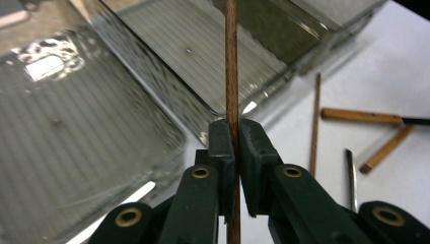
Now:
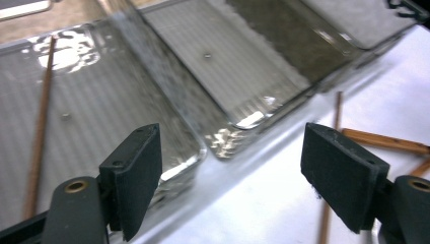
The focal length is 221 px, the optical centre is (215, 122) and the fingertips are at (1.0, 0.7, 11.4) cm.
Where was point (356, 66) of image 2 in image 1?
[330, 47]
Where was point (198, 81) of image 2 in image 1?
[178, 76]
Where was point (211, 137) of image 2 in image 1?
[196, 126]
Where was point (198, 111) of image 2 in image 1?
[181, 104]
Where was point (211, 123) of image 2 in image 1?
[194, 114]
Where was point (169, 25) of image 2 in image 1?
[149, 25]
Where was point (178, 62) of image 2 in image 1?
[158, 59]
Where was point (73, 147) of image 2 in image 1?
[65, 150]
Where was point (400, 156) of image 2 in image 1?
[377, 128]
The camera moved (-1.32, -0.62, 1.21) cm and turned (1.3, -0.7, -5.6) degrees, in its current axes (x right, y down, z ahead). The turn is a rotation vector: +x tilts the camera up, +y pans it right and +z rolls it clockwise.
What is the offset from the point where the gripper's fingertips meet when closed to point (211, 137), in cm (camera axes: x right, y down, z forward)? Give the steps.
Match in image 1: (196, 126)
Lens distortion: small
Corrected for the turn = (196, 126) rotated by (-1.3, 0.7, 5.6) degrees = (198, 129)
Parallax in x = 198 - 211 = -13 px
Pixels from centre = 198 - 215 = -17 px
Depth = (focal length * move right - pixels from centre * move ahead) / parallax = (221 * (-1.32) - (-17) * 1.21) / (-13) = (-291.72 - (-20.57)) / (-13) = -271.15 / (-13) = 20.9 cm
Right of the camera = (x - centre x) * depth / focal length = (211 - 215) * 20.9 / 221 = -0.4 cm
Down from the camera = (y - centre y) * depth / focal length = (137 - 122) * 20.9 / 221 = 1.4 cm
From the fingertips = (right, down, depth) - fingertips = (-0.4, 1.4, 20.9) - (1.0, 0.7, 11.4) = (-1.4, 0.7, 9.5) cm
If I closed now, would that point be between the fingertips? no
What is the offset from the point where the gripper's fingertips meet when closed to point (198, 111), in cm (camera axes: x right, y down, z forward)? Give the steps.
Match in image 1: (181, 104)
Lens distortion: small
Corrected for the turn = (181, 104) rotated by (-1.3, 0.7, 5.6) degrees = (185, 106)
Parallax in x = 185 - 198 = -13 px
Pixels from centre = 185 - 215 = -30 px
Depth = (focal length * move right - pixels from centre * move ahead) / parallax = (221 * (-1.32) - (-30) * 1.21) / (-13) = (-291.72 - (-36.3)) / (-13) = -255.42 / (-13) = 19.6 cm
Right of the camera = (x - centre x) * depth / focal length = (198 - 215) * 19.6 / 221 = -1.5 cm
Down from the camera = (y - centre y) * depth / focal length = (111 - 122) * 19.6 / 221 = -1.0 cm
From the fingertips = (right, down, depth) - fingertips = (-1.5, -1.0, 19.6) - (1.0, 0.7, 11.4) = (-2.5, -1.7, 8.2) cm
If I closed now, would that point be between the fingertips? no
